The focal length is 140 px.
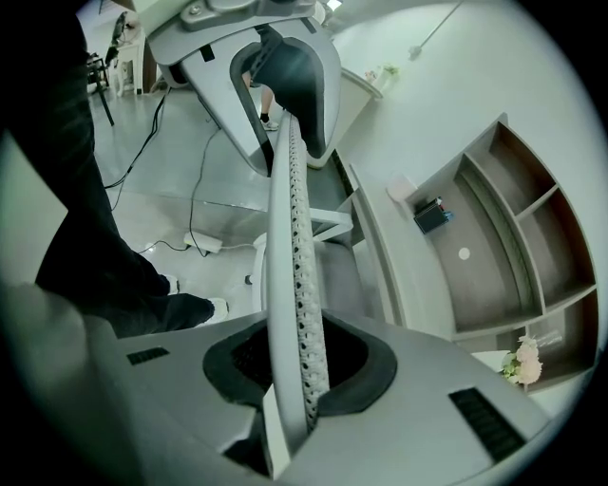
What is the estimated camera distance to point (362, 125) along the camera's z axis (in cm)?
101.1

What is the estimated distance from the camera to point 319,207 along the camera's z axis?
934 millimetres

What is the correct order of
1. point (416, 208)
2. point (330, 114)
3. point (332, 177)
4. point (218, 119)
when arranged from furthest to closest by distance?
point (332, 177) → point (416, 208) → point (330, 114) → point (218, 119)

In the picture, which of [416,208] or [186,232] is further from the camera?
[186,232]

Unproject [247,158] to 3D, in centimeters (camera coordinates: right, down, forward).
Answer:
(-3.9, -5.5, 8.6)

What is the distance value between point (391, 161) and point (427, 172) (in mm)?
271

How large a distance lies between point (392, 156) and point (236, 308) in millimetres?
1298

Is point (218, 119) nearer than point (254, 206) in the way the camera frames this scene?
Yes

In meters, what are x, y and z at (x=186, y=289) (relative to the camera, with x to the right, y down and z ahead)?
(-0.614, 0.255, 0.601)

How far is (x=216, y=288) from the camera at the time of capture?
670 millimetres

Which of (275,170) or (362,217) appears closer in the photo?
(275,170)

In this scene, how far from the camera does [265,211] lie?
2.363ft

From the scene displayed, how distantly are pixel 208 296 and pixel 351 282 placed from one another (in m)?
0.77

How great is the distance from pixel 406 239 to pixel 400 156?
670 mm

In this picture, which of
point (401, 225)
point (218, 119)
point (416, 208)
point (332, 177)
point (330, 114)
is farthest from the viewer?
point (332, 177)

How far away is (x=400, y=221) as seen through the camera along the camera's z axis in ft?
1.40

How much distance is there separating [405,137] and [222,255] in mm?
1323

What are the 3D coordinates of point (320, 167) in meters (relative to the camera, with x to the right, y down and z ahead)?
(0.137, -0.626, 1.150)

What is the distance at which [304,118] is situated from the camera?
100mm

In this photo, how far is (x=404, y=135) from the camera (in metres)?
0.67

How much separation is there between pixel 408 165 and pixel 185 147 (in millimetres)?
1386

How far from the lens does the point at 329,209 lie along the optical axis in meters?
0.96

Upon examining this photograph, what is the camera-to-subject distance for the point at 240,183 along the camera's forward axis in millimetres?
729
